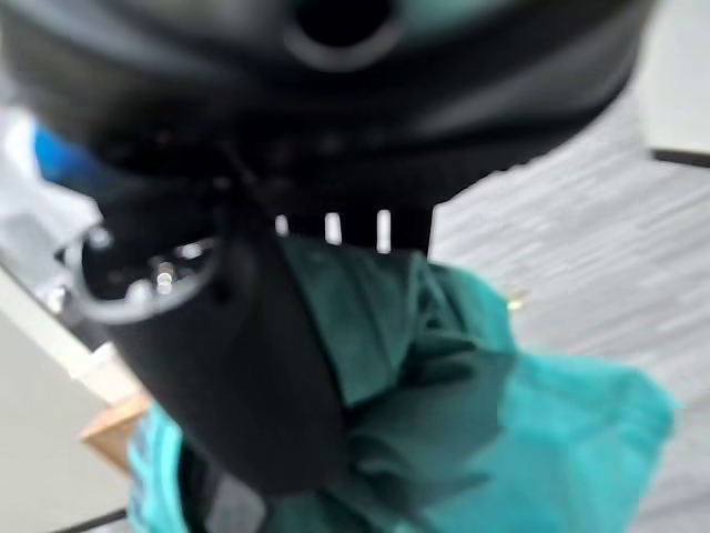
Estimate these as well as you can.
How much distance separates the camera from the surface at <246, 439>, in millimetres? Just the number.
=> 65
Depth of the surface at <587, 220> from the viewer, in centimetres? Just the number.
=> 123.1
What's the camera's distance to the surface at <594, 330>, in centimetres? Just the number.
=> 87.1
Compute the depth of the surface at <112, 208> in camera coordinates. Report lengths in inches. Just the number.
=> 2.2
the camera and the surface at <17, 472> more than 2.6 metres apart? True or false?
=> false
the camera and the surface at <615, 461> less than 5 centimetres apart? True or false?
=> false
